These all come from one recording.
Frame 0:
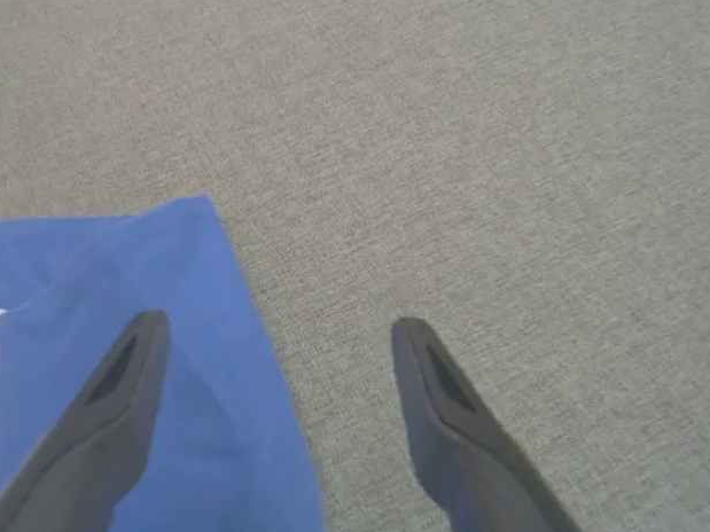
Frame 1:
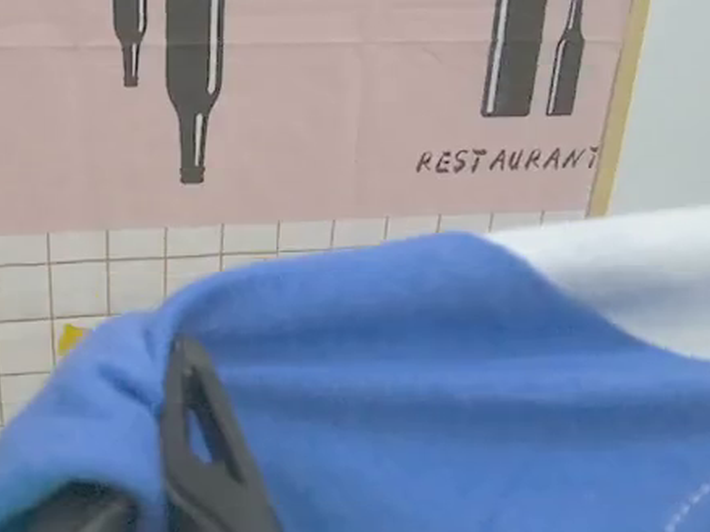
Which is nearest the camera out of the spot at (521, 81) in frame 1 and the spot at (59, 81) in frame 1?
spot at (59, 81) in frame 1
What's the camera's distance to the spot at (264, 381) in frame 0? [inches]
6.4
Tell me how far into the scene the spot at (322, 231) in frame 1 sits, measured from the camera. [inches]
28.4
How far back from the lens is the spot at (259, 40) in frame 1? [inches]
25.7
